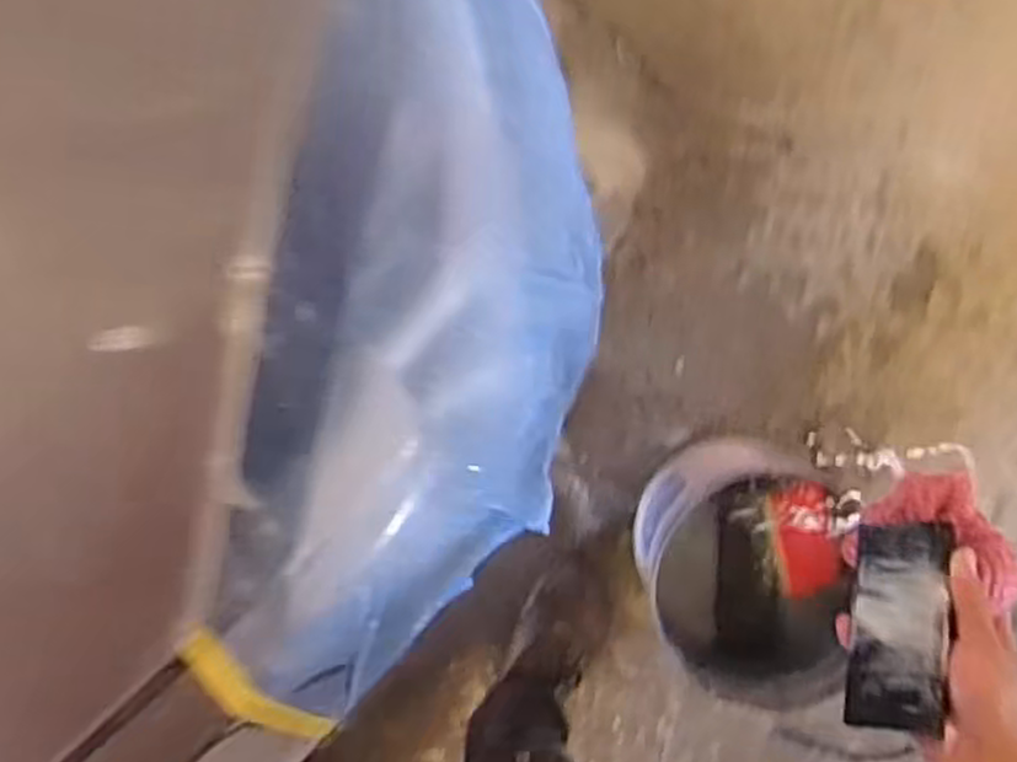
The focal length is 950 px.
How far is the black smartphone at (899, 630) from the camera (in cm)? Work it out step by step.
Edges: (907, 522), (896, 733)
Actual size across the view ~ 14.4 cm
Size in pixels = sqrt((907 - 896)**2 + (733 - 522)**2) = 211 px
Depth = focal length * actual size / size in pixels = 950 * 14.4 / 211 = 64.8 cm
